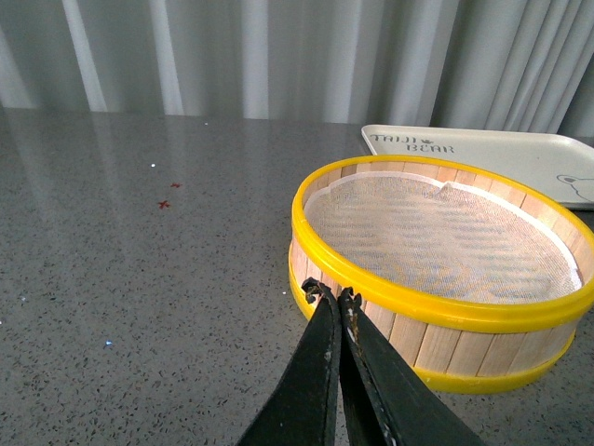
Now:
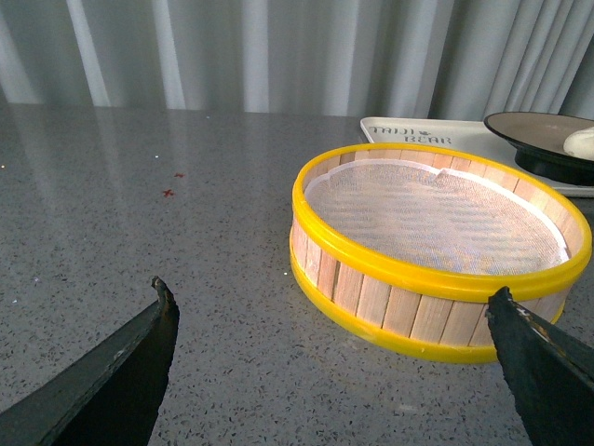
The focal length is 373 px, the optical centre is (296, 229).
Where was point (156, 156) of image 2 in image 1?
[153, 165]
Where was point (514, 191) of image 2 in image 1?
[521, 206]
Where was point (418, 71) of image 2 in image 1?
[420, 78]
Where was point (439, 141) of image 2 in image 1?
[442, 149]
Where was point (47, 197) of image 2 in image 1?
[39, 208]
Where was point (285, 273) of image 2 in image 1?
[283, 292]
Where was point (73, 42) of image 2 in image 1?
[69, 46]
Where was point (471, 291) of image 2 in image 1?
[480, 321]
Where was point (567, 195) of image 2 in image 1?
[574, 210]
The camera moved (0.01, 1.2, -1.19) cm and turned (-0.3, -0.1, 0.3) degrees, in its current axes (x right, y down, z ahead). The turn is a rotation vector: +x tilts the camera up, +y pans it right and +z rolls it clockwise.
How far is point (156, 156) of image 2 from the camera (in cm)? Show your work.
Match in image 1: (153, 165)
Lens distortion: small
With the camera's turn undone = (153, 165) rotated by (0.3, 0.1, -0.3) degrees = (153, 164)
Disparity in y = 164 - 156 = 8 px, too small to triangulate
Depth by eye ≈ 51.1 cm
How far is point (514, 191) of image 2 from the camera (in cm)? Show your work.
Match in image 1: (521, 206)
Lens distortion: small
With the camera's turn undone = (521, 206) rotated by (0.3, 0.1, -0.3) degrees = (522, 203)
Disparity in y = 203 - 191 = 12 px
Pixels from centre = 203 - 229 = -26 px
Depth = (focal length × move down - pixels from centre × move ahead) / disparity = (373 × 1.2 - (-26) × (-1.19)) / 12 = (447.6 - 30.94) / 12 = 416.66 / 12 = 34.7 cm
